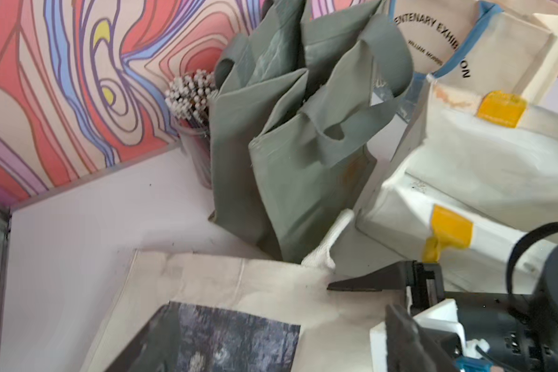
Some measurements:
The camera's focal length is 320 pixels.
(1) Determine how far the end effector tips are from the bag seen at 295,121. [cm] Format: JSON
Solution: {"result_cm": 20.1}
